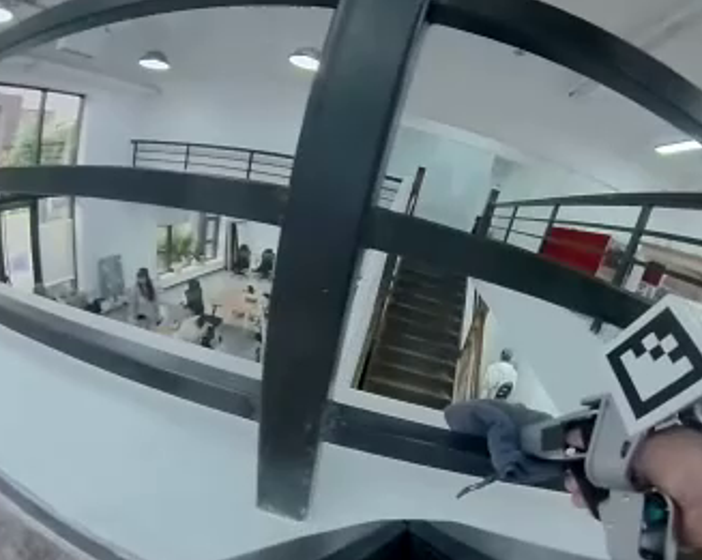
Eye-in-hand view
From the lens, the spot at (625, 419) is about 0.13 metres away.
The spot at (574, 406) sits 1.44 metres from the camera.
The depth at the spot at (189, 166) is 6.88 metres.
The spot at (574, 406) and the spot at (625, 419) sit about 1.81 metres from each other.
